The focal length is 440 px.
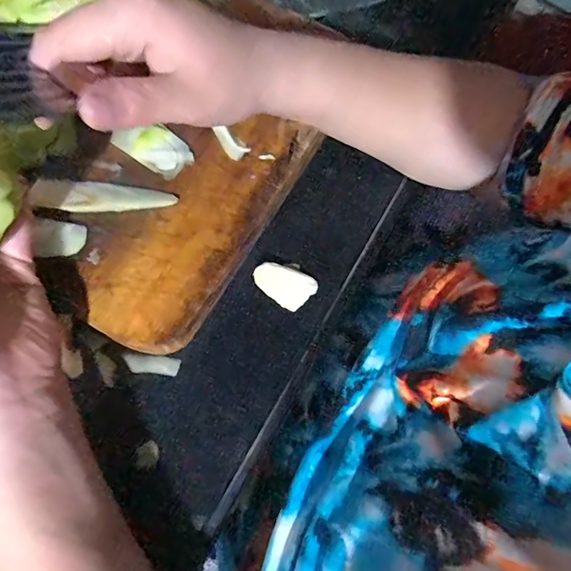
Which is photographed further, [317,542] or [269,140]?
[269,140]

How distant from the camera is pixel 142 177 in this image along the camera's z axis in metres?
0.312

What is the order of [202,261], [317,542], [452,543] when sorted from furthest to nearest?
[202,261] > [317,542] > [452,543]

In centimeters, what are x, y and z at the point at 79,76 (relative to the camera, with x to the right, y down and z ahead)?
(-9.0, -9.2, 19.4)

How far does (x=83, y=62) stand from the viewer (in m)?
0.198

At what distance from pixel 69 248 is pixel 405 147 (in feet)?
0.773

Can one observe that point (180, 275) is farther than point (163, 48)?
Yes

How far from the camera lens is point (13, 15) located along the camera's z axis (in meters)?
0.338

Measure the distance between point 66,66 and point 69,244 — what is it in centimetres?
12.8

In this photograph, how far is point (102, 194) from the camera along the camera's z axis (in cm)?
30.3

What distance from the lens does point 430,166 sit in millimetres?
318

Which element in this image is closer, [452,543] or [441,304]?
[452,543]

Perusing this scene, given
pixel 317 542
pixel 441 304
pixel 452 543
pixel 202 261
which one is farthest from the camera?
pixel 202 261

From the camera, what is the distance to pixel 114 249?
29.5 cm

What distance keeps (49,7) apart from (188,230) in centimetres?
21.2

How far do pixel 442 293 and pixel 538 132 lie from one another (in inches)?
5.12

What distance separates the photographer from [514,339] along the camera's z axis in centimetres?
22.4

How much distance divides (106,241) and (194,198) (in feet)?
0.215

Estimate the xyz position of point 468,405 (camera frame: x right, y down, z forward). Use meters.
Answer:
(0.092, 0.060, 0.223)

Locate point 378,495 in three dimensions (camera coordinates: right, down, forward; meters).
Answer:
(0.047, 0.106, 0.223)

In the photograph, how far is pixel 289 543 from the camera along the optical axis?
0.242 m

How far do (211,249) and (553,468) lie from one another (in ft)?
0.721

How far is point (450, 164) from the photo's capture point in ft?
1.023
